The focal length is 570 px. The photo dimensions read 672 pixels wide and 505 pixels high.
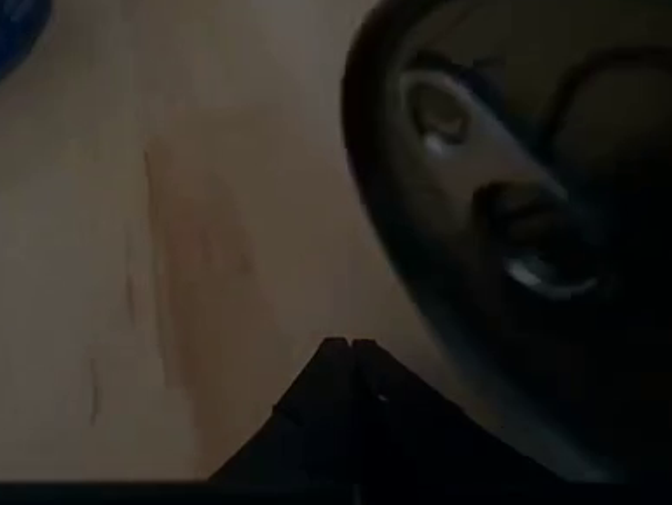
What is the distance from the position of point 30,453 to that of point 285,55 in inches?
4.75

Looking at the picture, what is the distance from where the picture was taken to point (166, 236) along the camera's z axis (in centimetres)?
13.7

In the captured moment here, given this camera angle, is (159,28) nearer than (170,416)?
No

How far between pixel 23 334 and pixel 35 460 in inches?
1.23

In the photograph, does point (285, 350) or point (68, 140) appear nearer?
point (285, 350)

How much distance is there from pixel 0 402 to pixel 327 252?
8.1 cm

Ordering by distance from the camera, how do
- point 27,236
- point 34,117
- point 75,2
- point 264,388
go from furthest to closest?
1. point 75,2
2. point 34,117
3. point 27,236
4. point 264,388

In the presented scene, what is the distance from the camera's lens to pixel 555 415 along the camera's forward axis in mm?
91

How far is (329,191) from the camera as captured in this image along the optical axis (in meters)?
0.136

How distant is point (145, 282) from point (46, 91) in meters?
0.085

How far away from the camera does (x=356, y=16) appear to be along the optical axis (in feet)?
0.542

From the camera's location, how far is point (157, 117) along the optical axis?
6.25 inches

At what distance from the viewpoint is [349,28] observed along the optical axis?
0.535 feet

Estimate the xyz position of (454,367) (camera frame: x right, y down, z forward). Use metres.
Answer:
(0.022, 0.022, 0.107)

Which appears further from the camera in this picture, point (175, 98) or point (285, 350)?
point (175, 98)

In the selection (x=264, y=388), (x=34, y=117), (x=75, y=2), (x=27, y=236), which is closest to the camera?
(x=264, y=388)

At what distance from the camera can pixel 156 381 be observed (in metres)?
0.118

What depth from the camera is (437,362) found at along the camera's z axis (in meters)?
0.109

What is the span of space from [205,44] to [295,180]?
63 mm

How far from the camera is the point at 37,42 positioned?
18.8cm

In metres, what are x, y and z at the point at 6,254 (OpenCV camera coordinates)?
(-0.087, 0.000, 0.144)

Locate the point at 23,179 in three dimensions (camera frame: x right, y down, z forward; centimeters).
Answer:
(-8.9, -2.1, 15.6)

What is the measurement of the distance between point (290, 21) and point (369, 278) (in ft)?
0.296
